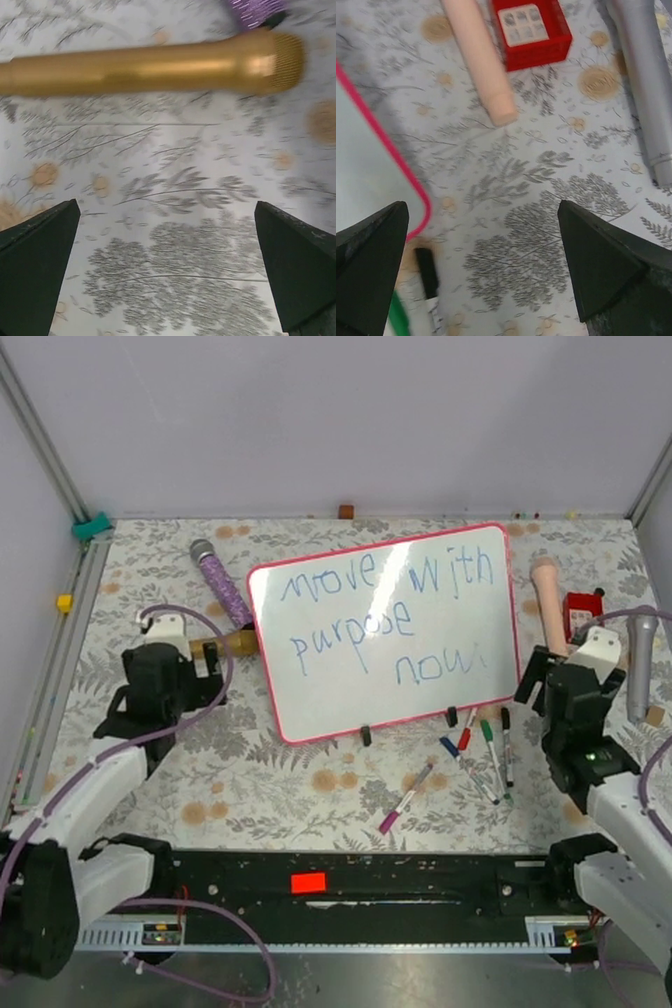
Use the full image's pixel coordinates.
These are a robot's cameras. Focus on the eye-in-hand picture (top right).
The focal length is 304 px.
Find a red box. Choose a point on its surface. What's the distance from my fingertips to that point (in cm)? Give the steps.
Where the fingertips would meet: at (482, 208), depth ≈ 14.9 cm
Red box: at (530, 28), depth ≈ 32.7 cm
Forward = object depth − fingertip depth = 32.7 − 14.9 = 17.8 cm
Right of the fingertips ≈ 5.2 cm
Down from the fingertips ≈ -17.4 cm
Distance = √(forward² + right² + down²) = √(17.8² + 5.2² + (-17.4)²) = 25.4 cm
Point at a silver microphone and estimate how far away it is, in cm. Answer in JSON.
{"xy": [653, 91], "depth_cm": 26.9}
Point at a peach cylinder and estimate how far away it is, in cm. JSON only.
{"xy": [481, 63], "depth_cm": 28.4}
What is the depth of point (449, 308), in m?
0.247
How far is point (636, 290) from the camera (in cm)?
7.3
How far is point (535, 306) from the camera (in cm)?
24.5
